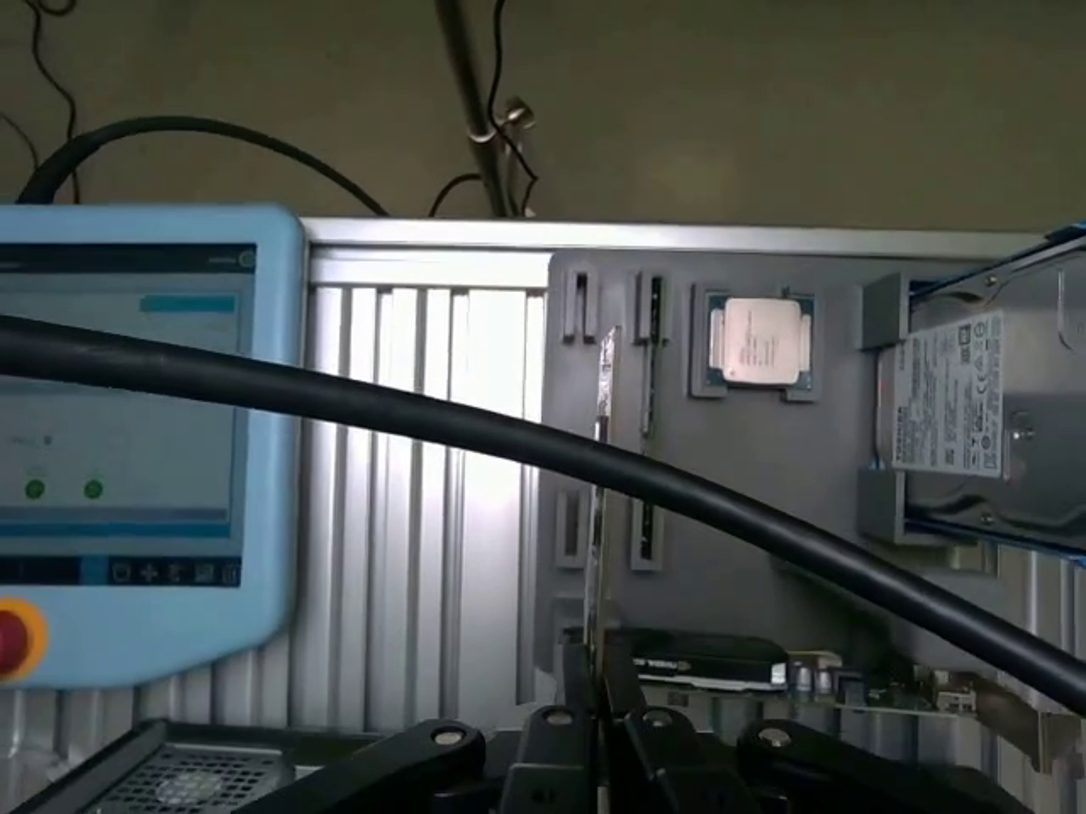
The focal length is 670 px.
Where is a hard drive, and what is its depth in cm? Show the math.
Location: (968, 407)
Edge pixels: (981, 268), (981, 536)
Span in pixels = 536 − 268 = 268 px
Actual span ≈ 10.4 cm
Distance from the camera = focal length × actual span ÷ span in pixels = 670 × 10.4 ÷ 268 = 26.0 cm
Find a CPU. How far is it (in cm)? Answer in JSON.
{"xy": [759, 340], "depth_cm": 32.7}
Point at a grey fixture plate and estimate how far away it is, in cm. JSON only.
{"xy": [747, 455], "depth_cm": 33.7}
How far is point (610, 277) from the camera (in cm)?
34.1
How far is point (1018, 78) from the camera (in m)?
1.244
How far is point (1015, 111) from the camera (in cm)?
123.9
